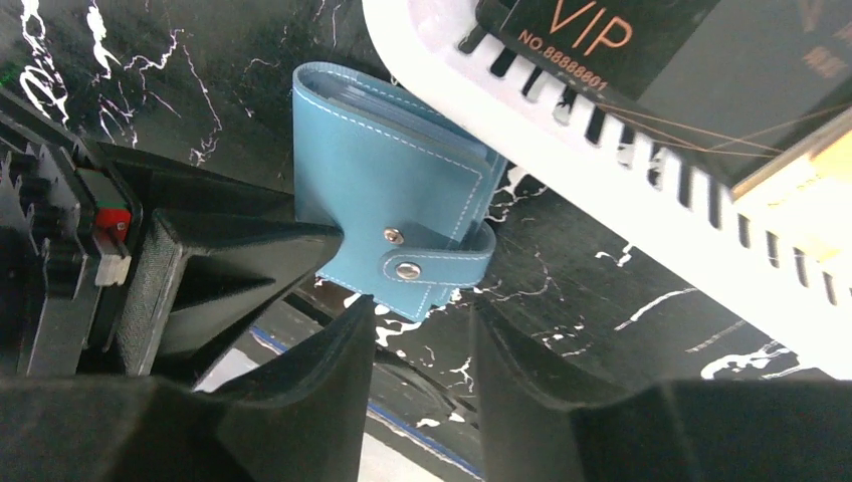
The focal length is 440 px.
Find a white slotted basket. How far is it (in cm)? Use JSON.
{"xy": [771, 285], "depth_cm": 10.5}
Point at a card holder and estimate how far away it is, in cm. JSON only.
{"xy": [398, 175], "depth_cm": 15.4}
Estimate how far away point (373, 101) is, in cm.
14.7
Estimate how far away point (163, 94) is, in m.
0.195
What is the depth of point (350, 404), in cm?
12.4
